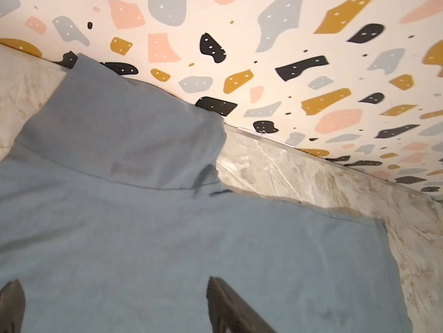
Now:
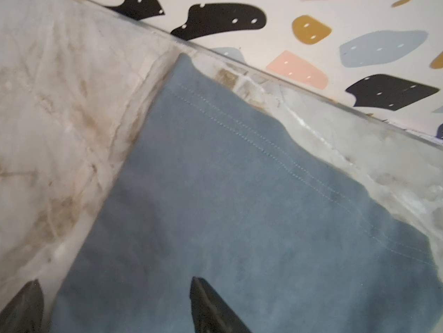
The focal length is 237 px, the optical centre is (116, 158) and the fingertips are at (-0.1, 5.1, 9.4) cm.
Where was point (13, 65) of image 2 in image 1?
[4, 95]
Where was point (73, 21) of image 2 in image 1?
[34, 72]
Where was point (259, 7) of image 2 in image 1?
[132, 64]
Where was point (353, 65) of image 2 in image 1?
[190, 91]
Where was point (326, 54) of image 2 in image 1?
[173, 85]
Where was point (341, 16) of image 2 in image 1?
[170, 69]
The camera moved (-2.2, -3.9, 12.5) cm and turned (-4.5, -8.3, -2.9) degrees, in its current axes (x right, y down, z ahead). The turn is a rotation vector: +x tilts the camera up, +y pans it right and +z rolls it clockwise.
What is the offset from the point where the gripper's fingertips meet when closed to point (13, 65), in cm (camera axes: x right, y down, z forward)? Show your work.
In image 1: (4, 95)
Lens distortion: small
With the camera's turn undone = (4, 95) rotated by (4.5, 8.3, 2.9) degrees = (45, 74)
Parallax in x = 45 - 13 = 32 px
Pixels from centre = 45 - 116 = -71 px
Depth = (focal length × move right - pixels from centre × move ahead) / parallax = (237 × (-2.2) - (-71) × 12.5) / 32 = (-521.4 - (-887.5)) / 32 = 366.1 / 32 = 11.4 cm
Right of the camera ≈ -5.0 cm
Down from the camera ≈ -4.2 cm
From the fingertips = (right, down, depth) - fingertips = (-5.0, -4.2, 11.4) - (-0.1, 5.1, 9.4) = (-4.9, -9.3, 2.0) cm
Between the fingers? no
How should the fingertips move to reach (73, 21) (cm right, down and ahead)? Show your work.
In image 1: (34, 72)
Lens distortion: small
With the camera's turn undone = (34, 72) rotated by (4.5, 8.3, 2.9) degrees = (74, 51)
Parallax in y = 51 - 21 = 30 px
Pixels from centre = 51 - 158 = -107 px
Depth = (focal length × move down - pixels from centre × move ahead) / parallax = (237 × (-3.9) - (-107) × 12.5) / 30 = (-924.3 - (-1337.5)) / 30 = 413.2 / 30 = 13.8 cm
Right of the camera ≈ -2.5 cm
Down from the camera ≈ -7.4 cm
From the fingertips = (right, down, depth) - fingertips = (-2.5, -7.4, 13.8) - (-0.1, 5.1, 9.4) = (-2.4, -12.5, 4.4) cm
Between the fingers? no
